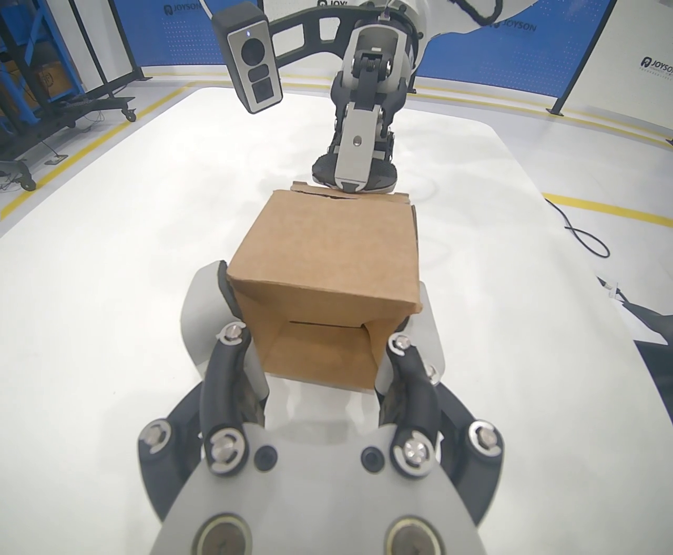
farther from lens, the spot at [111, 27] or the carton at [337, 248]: the spot at [111, 27]
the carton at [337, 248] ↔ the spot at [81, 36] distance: 3.487 meters
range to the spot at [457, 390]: 0.160 meters
